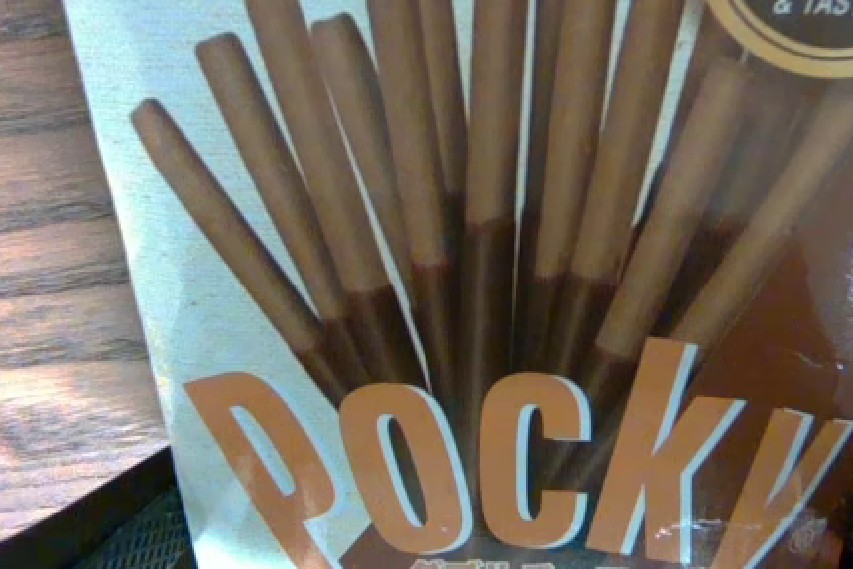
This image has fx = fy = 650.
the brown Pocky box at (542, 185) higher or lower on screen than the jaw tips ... higher
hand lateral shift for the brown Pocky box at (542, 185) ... 0.003 m to the right
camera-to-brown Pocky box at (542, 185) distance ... 0.059 m
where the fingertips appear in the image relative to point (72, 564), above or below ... above
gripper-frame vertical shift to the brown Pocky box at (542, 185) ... 0.049 m up
